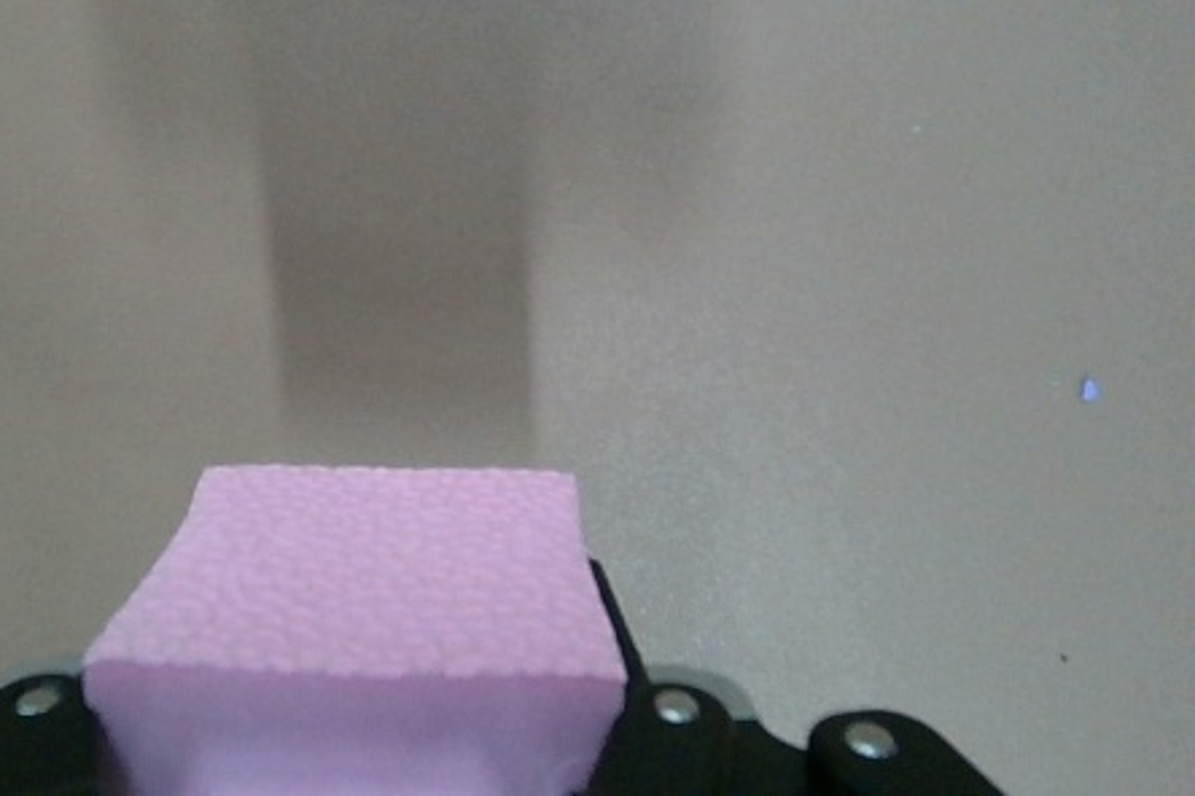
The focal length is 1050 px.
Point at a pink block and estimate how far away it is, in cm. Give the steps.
Pixel: (361, 679)
Edge pixels: (87, 673), (623, 673)
Apparent span = 623 - 87 = 536 px
Actual span ≈ 5.7 cm
Distance from the camera = focal length · actual span / apparent span = 1050 · 5.7 / 536 = 11.2 cm
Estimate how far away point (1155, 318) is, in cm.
23.6
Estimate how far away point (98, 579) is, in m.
0.275
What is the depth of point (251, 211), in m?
0.258
